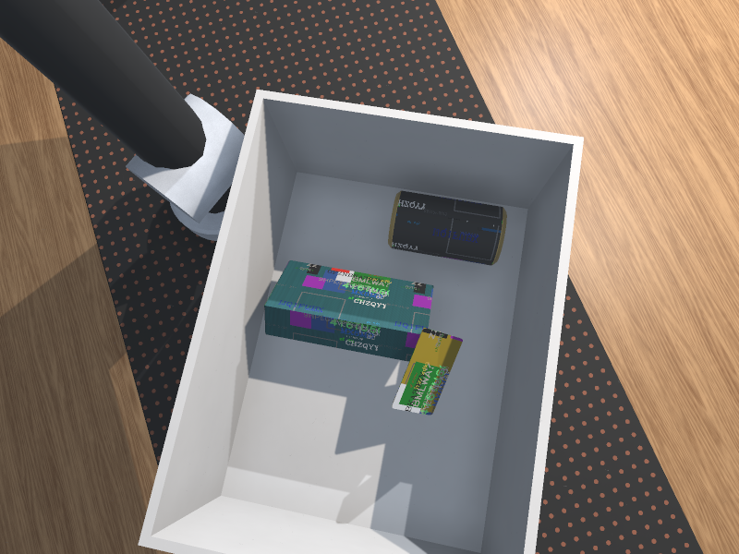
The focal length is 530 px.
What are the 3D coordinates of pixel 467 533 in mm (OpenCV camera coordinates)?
(103, 269, 553)

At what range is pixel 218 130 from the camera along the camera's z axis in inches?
20.27

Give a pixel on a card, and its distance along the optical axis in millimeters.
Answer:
(427, 372), 526 millimeters

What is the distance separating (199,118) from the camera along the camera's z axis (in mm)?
507

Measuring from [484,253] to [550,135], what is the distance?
0.145 meters

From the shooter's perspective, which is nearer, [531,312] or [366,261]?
[531,312]

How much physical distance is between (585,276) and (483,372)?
0.975 metres

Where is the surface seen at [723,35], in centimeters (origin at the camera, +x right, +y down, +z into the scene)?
(105.7, -72.1, 157.2)

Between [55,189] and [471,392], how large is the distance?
4.929 ft

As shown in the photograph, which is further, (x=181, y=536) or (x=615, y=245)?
(x=615, y=245)

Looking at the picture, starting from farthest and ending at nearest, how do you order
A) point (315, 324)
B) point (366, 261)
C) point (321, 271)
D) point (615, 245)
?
point (615, 245) → point (366, 261) → point (321, 271) → point (315, 324)

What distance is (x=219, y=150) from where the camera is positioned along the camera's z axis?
519 mm

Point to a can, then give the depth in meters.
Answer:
[447,227], 0.559 meters

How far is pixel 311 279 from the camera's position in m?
0.572

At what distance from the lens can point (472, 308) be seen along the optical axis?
604 millimetres

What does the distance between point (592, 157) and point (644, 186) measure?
0.164 meters

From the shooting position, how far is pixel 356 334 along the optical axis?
530mm

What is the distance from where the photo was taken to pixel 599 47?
158.5cm

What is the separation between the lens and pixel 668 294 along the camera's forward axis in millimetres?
1417

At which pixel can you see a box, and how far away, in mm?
(348, 310), 534 mm
